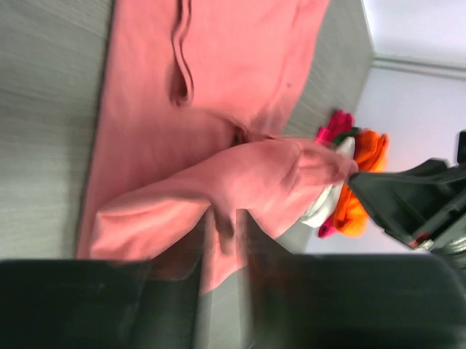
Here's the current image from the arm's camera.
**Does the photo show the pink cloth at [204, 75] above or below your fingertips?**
Above.

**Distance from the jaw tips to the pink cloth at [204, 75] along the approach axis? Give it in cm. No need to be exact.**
11

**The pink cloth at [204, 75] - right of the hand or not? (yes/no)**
No.

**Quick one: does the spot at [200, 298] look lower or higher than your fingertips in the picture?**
Lower.

